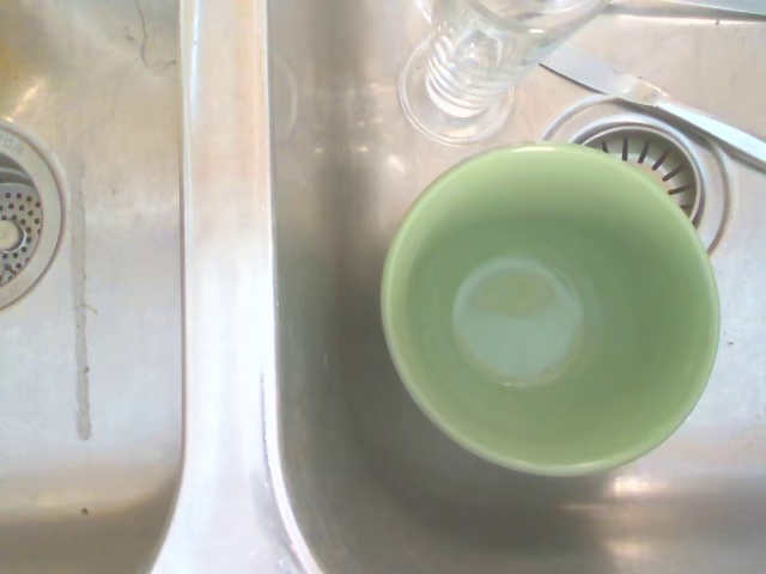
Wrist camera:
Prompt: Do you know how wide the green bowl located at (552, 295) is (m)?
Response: 0.160m

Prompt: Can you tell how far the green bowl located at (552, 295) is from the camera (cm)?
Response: 41.0cm

